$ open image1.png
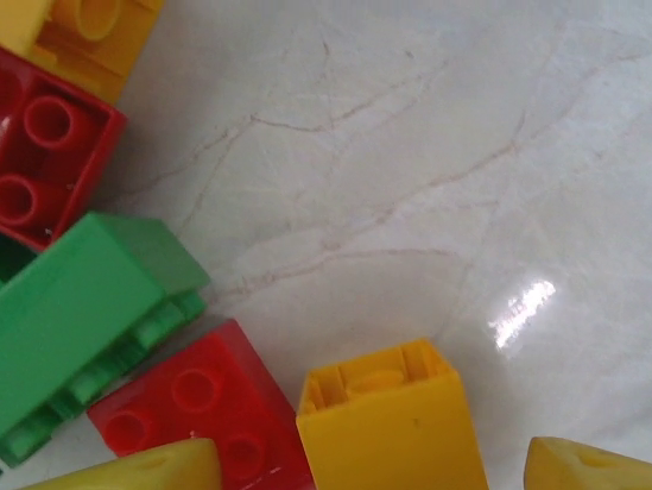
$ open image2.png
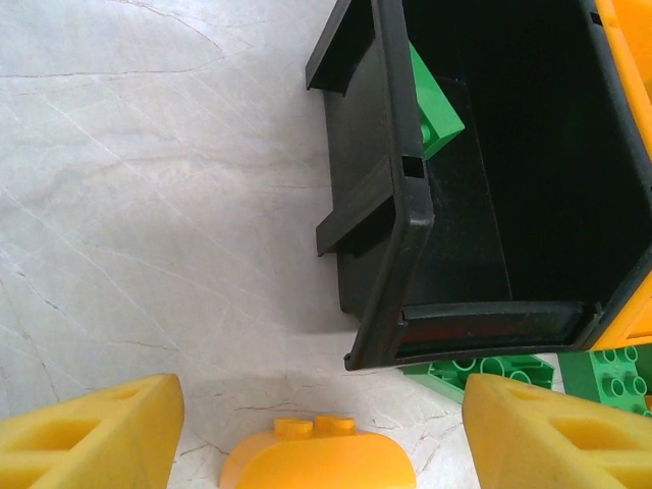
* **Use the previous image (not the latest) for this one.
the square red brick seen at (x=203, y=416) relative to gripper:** Left: 36 mm, up: 4 mm, forward: 9 mm
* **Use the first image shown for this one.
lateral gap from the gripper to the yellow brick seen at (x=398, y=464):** Right: 5 mm
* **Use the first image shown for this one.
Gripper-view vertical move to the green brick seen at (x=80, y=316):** Up
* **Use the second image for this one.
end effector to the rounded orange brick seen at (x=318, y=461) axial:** 17 mm
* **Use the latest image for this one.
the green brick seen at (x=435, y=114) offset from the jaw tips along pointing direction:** 131 mm
